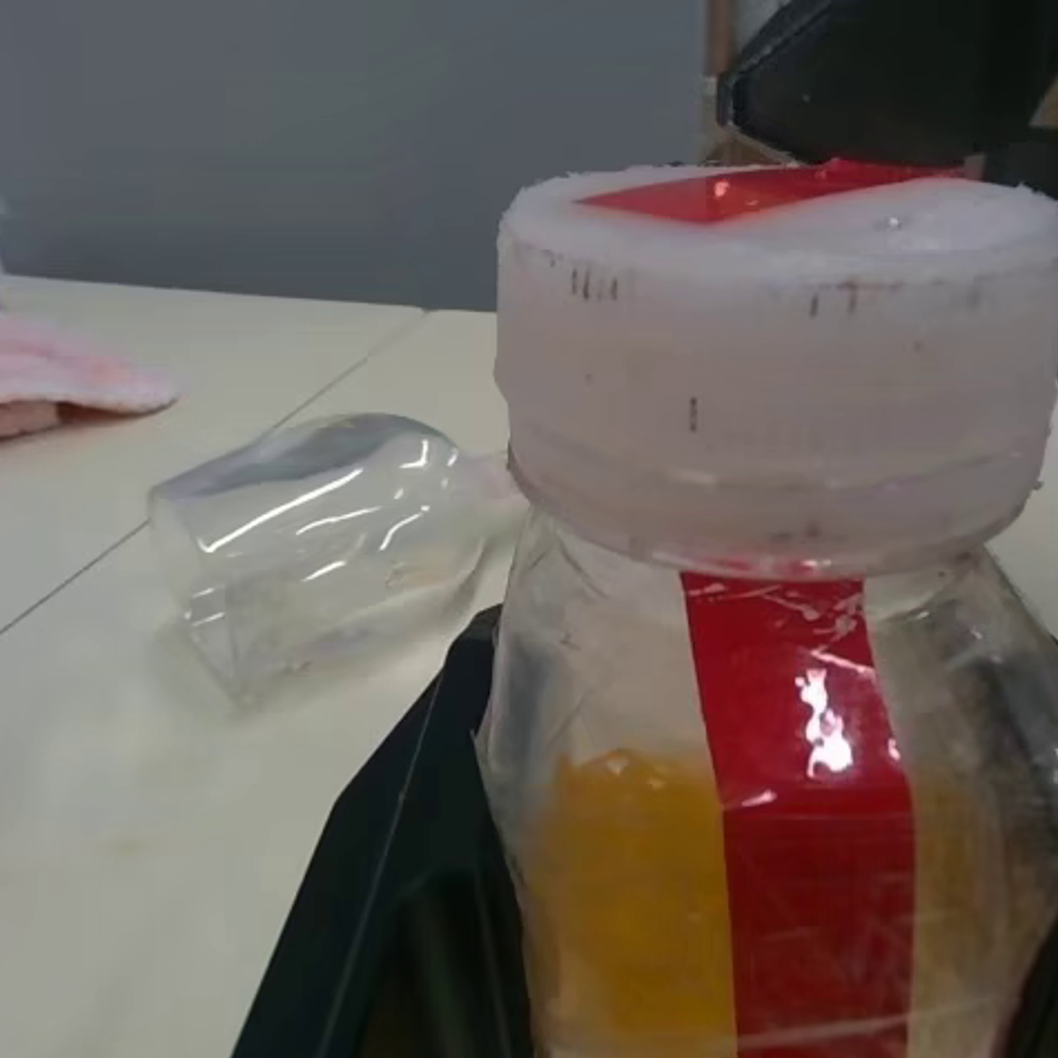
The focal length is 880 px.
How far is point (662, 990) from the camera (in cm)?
6.1
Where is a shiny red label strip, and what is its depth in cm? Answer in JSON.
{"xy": [765, 194], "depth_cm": 6.2}
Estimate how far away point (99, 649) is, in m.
0.262
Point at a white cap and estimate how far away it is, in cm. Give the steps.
Position in the image: (802, 388)
Opposite edges: (497, 359), (1055, 384)
Apparent size = √((1055 − 497)² + (384 − 359)²) = 559 px
Real size ≈ 3.8 cm
Depth = focal length × real size ÷ apparent size = 880 × 3.8 ÷ 559 = 6.0 cm
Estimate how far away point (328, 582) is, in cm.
24.6
